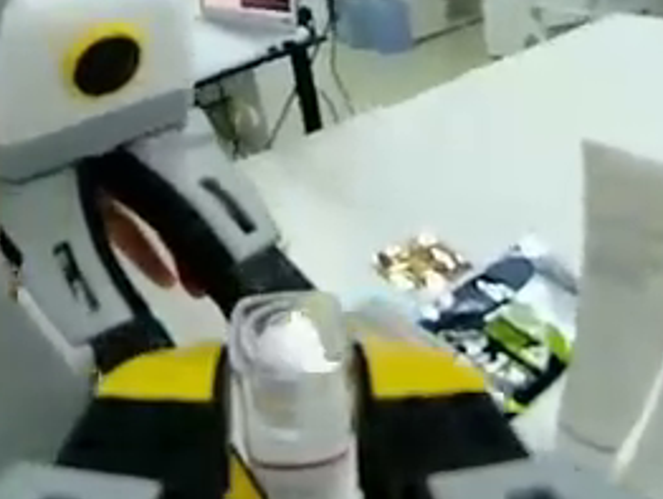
(1) Depth to point x=413, y=59, please.
Options: 578.0 centimeters | 329.3 centimeters
Solution: 329.3 centimeters
(2) Depth to point x=575, y=485, please.
Options: 4.0 centimeters | 6.0 centimeters
Solution: 6.0 centimeters
(3) Depth to point x=216, y=183, please.
Options: 11.6 centimeters | 18.4 centimeters
Solution: 18.4 centimeters
